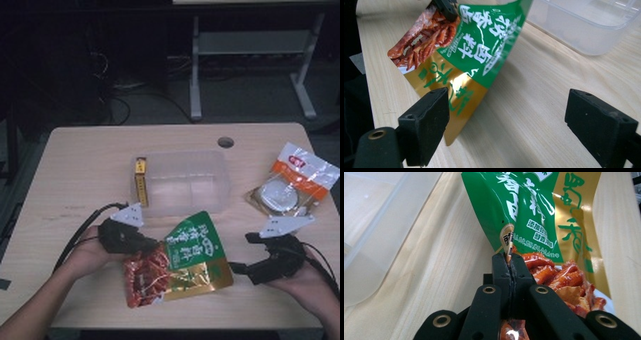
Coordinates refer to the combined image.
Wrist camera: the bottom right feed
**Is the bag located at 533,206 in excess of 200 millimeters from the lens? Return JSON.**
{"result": false}

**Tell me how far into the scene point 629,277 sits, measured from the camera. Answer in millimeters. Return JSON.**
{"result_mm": 156}

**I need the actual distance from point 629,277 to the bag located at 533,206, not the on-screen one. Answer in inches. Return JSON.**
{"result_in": 5.2}

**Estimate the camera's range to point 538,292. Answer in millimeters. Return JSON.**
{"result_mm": 68}

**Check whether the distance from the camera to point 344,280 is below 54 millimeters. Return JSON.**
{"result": false}

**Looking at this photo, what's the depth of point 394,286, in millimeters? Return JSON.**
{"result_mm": 132}

